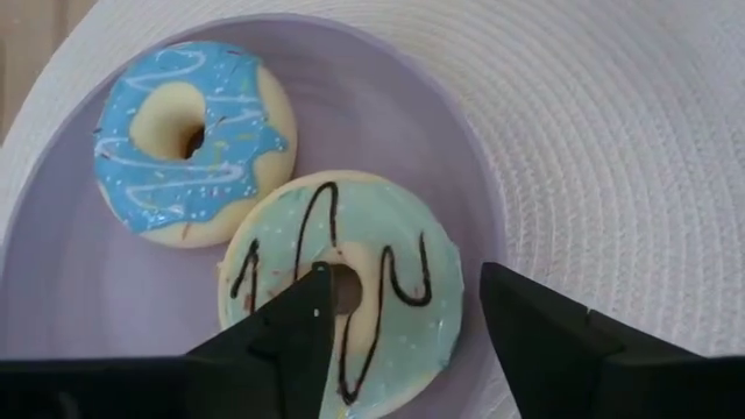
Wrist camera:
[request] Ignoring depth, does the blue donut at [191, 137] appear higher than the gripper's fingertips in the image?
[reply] Yes.
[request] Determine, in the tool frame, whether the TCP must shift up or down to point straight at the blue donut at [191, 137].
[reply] The gripper should go up.
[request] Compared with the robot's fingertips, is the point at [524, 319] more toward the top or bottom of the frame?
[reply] The point at [524, 319] is nearer the bottom of the frame than the robot's fingertips.
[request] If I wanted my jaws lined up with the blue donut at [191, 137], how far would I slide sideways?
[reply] About 7.6 centimetres to the left.
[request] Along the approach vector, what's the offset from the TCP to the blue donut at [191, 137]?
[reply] Roughly 4.1 centimetres.
